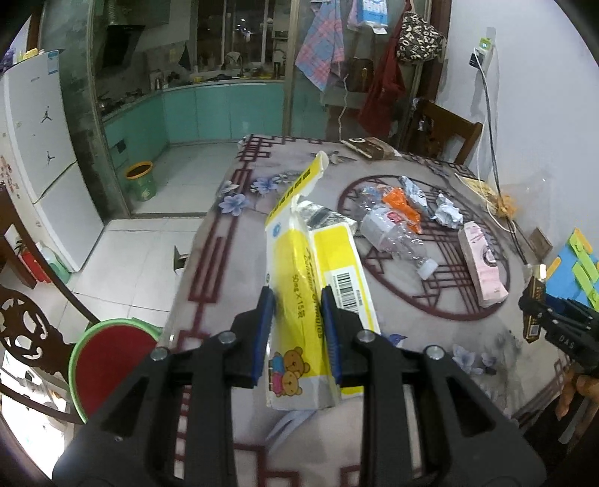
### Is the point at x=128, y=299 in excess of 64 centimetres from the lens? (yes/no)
yes

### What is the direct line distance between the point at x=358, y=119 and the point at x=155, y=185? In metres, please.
1.717

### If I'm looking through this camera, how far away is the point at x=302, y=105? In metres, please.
1.082

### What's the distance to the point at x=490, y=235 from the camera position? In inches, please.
17.1

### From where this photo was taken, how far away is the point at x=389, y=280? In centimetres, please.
32.4

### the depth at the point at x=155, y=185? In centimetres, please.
172.6

